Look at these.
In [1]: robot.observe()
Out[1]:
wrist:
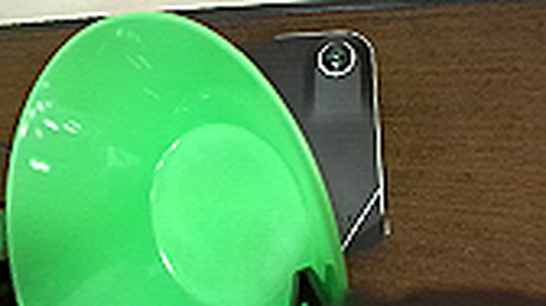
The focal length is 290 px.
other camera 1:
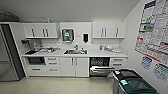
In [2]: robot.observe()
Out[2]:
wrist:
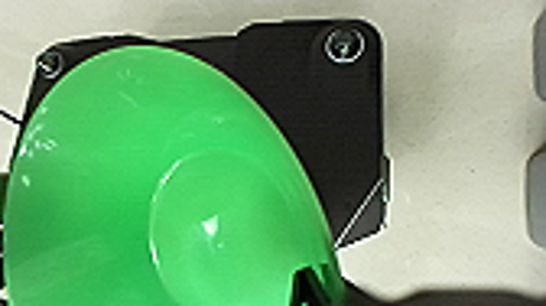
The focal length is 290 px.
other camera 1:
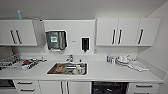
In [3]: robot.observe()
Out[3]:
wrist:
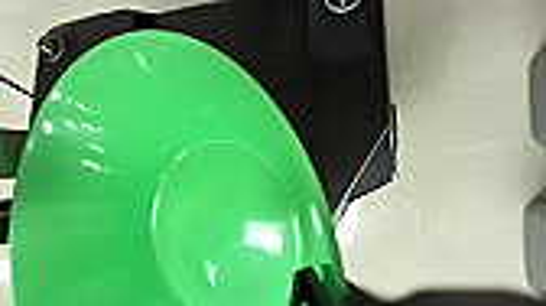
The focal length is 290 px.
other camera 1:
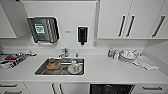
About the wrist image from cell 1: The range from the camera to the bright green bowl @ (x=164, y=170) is 186 mm.
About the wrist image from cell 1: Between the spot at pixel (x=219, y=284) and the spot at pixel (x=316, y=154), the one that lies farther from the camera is the spot at pixel (x=316, y=154).
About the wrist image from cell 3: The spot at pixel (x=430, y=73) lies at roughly 646 mm from the camera.
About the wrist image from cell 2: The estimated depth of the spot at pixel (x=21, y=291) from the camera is 162 mm.
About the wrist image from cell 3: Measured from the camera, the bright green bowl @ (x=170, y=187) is 187 mm away.
